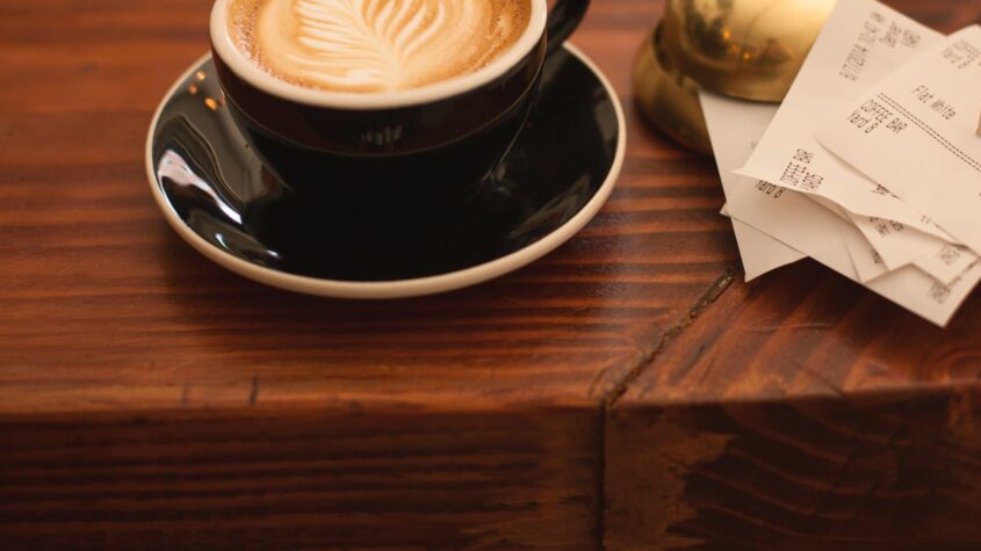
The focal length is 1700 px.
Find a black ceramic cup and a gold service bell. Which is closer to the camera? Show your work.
Black ceramic cup: pixel (399, 120), depth ≈ 49.7 cm
Gold service bell: pixel (740, 21), depth ≈ 56.5 cm
Compare the depths: 49.7 < 56.5
Answer: black ceramic cup
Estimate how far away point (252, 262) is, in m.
0.506
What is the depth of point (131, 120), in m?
0.606
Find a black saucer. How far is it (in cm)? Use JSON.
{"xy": [379, 223], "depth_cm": 53.0}
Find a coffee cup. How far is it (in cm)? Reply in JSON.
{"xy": [389, 56], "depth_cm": 52.8}
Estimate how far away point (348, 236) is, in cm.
52.4
